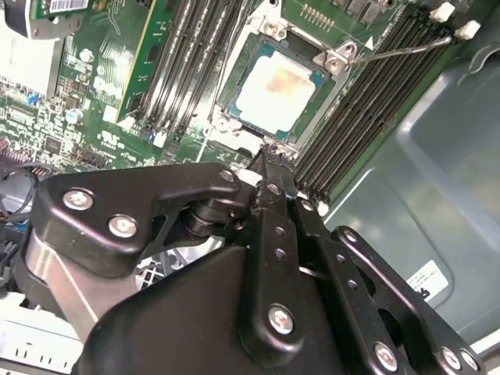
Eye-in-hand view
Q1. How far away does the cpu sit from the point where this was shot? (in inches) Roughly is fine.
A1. Close to 8 inches.

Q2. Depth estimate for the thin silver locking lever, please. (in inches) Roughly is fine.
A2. Its depth is about 7 inches.

